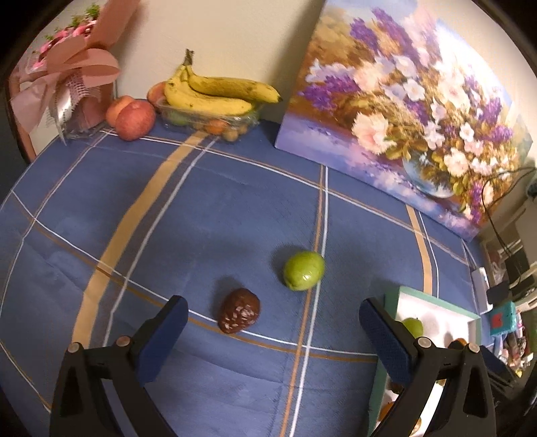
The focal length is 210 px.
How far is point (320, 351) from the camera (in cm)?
18.6
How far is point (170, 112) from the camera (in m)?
0.276
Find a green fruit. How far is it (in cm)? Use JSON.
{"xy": [304, 270], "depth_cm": 19.6}
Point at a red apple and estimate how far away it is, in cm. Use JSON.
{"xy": [134, 119], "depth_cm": 24.5}
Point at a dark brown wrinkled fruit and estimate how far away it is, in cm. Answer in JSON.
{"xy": [239, 310], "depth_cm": 16.8}
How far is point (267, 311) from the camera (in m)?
0.197
